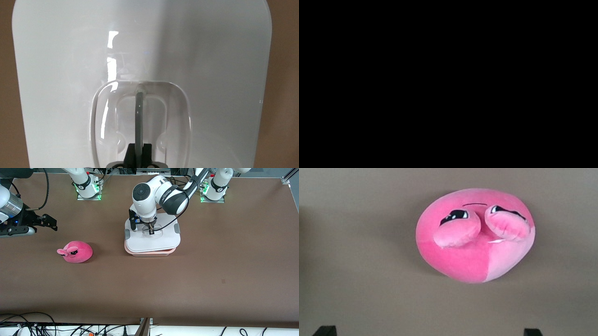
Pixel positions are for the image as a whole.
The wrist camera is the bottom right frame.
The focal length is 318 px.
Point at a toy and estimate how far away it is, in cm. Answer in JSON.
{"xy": [475, 236], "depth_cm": 39.0}
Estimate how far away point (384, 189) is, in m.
0.56
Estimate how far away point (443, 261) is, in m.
0.46
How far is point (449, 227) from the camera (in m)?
0.38
